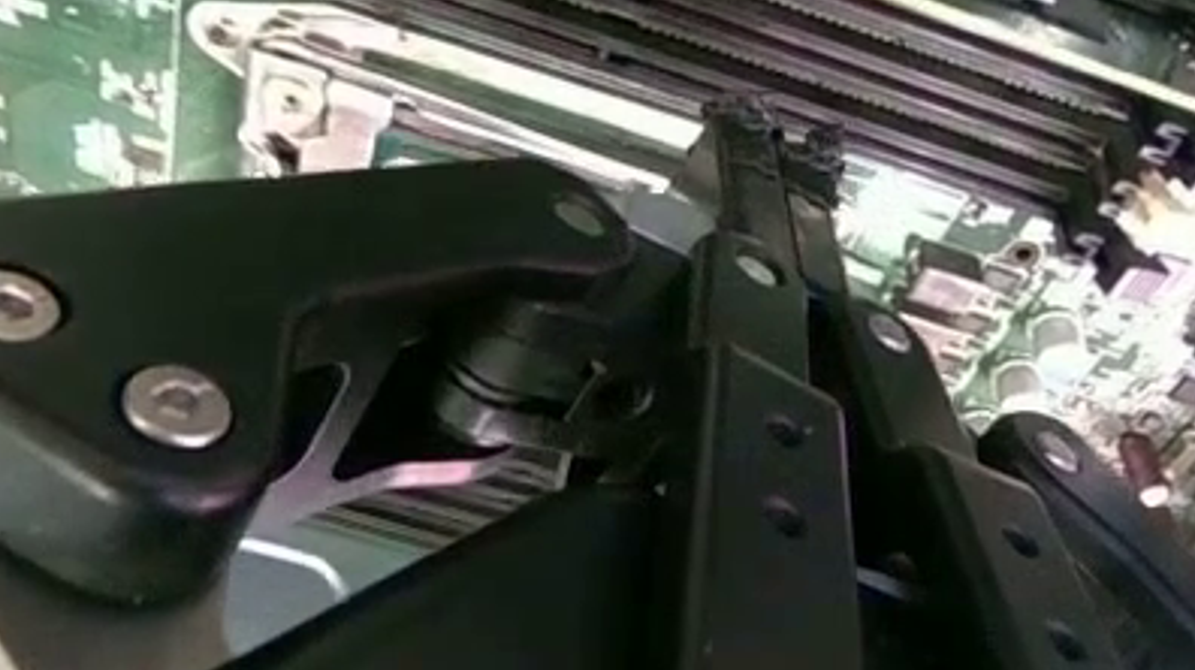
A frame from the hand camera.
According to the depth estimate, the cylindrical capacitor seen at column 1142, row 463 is 8.2 inches from the camera.
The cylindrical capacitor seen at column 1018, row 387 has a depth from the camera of 7.8 inches.
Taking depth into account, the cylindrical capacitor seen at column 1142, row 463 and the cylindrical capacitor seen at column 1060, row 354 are 1.3 inches apart.
